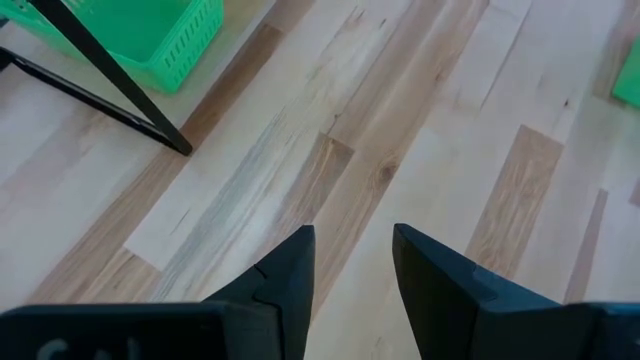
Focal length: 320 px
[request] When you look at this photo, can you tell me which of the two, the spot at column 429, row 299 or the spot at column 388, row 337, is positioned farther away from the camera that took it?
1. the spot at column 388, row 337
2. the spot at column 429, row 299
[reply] 1
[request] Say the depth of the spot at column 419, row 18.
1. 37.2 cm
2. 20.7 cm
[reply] 1
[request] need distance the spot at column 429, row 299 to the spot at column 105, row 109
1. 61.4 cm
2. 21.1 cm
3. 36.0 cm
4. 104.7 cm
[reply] 3
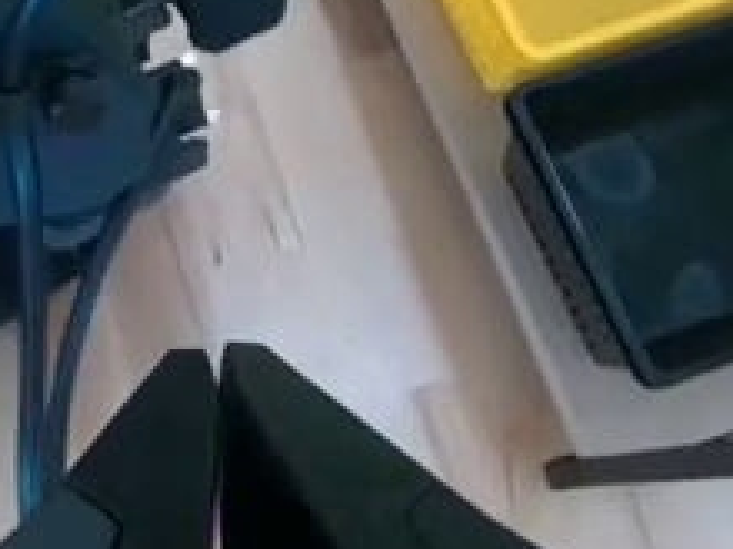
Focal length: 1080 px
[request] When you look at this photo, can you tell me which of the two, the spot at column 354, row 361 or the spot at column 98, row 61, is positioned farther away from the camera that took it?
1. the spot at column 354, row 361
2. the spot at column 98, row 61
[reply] 1
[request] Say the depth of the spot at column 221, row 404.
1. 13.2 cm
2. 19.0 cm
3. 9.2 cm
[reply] 3
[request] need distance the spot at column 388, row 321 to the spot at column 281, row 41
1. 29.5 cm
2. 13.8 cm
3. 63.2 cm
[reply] 2
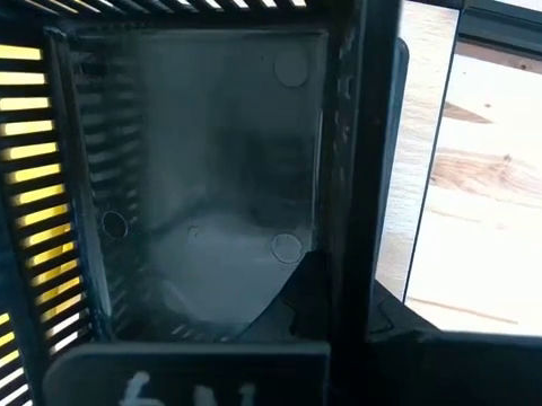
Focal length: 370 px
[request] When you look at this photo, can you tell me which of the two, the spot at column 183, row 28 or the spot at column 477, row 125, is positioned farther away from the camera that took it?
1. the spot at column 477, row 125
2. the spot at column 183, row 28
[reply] 1
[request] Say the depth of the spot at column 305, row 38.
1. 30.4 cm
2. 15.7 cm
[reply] 2
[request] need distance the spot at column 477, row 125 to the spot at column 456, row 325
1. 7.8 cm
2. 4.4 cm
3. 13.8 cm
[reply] 3
